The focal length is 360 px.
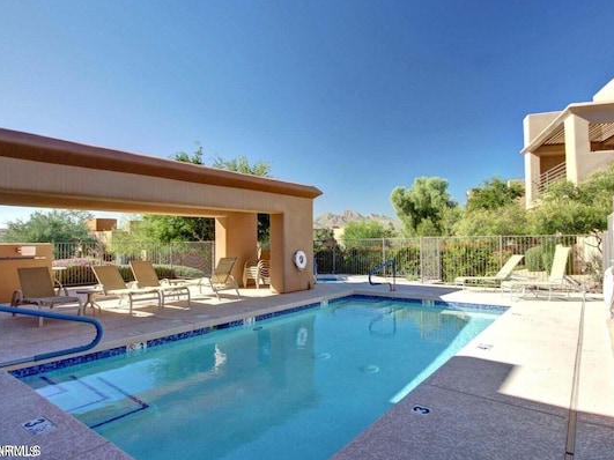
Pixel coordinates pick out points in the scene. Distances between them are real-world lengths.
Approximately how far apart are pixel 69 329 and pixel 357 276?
39.3 ft

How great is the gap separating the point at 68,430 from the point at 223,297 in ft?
25.0

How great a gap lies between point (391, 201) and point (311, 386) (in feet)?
95.4

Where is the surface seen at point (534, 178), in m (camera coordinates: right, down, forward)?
(16.40, -3.70, 25.19)

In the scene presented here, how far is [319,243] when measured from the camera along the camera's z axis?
748 inches

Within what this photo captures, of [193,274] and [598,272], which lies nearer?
[598,272]

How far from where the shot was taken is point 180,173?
28.1 feet

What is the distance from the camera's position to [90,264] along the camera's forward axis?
15768 mm

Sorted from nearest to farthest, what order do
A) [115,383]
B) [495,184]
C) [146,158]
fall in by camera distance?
[115,383] → [146,158] → [495,184]

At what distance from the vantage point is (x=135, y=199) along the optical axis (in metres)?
7.83

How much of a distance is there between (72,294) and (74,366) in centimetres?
670

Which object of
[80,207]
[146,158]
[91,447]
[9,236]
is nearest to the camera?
[91,447]

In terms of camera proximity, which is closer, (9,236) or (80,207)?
(80,207)

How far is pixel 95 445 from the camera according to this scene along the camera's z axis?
2953 mm

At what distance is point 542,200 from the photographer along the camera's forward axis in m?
17.5

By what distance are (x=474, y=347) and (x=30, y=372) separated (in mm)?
6512

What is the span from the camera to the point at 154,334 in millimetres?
6658

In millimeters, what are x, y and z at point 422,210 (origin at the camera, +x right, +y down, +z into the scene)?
(10348, -1703, 31811)

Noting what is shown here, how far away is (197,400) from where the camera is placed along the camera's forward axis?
487 cm

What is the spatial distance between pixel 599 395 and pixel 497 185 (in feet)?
97.9

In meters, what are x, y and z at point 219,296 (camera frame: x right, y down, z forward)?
(-2.50, 1.91, 10.65)

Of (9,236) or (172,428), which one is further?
(9,236)

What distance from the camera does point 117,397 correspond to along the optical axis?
16.4 feet
